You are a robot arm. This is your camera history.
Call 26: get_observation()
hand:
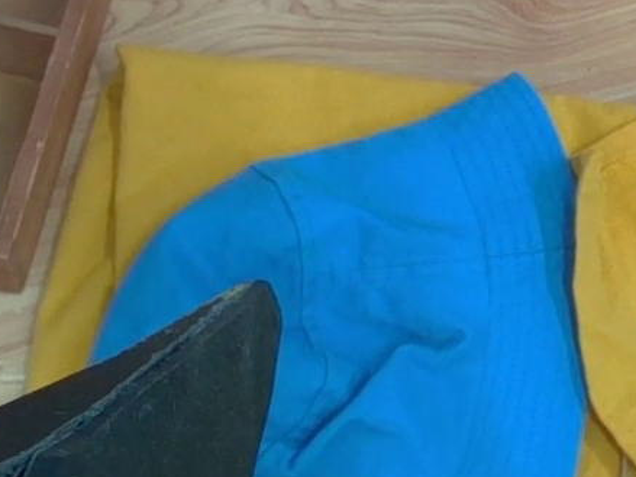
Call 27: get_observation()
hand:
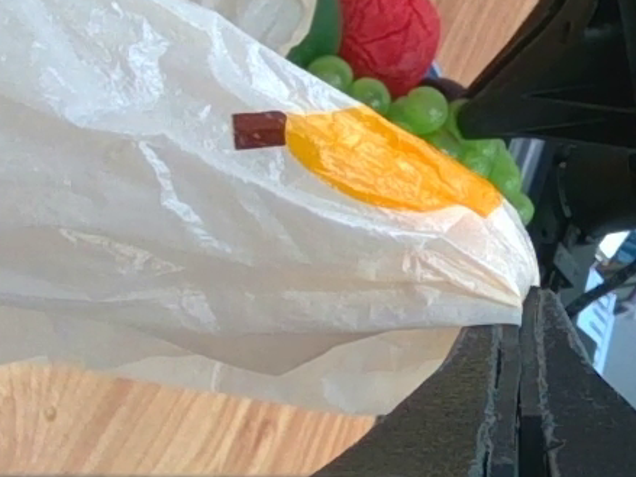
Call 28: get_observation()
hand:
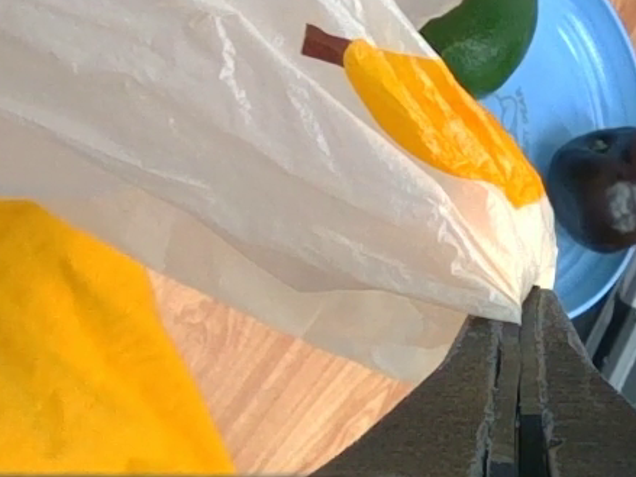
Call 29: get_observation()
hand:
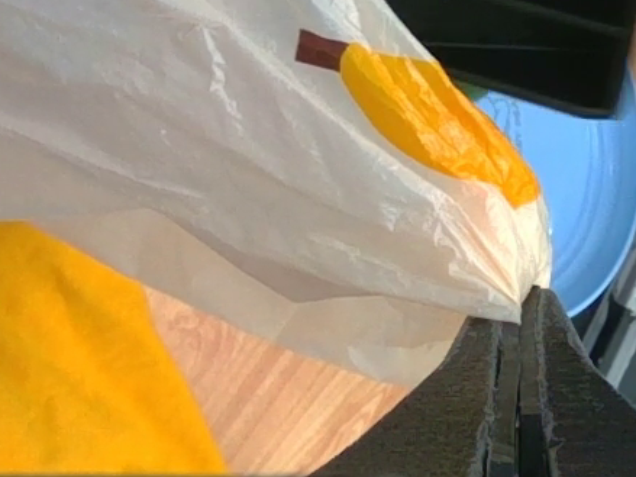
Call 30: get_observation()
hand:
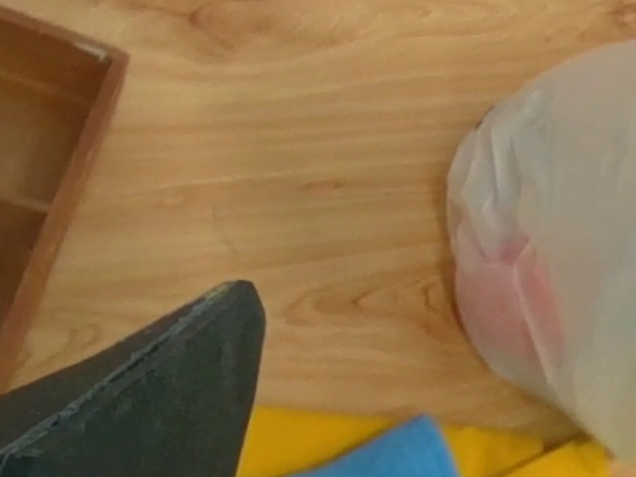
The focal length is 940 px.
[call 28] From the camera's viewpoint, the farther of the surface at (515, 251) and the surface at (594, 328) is the surface at (594, 328).
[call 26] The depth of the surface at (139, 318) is 37 cm.
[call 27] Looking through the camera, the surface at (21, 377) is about 37 cm away.
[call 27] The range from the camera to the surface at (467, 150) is 39 cm.
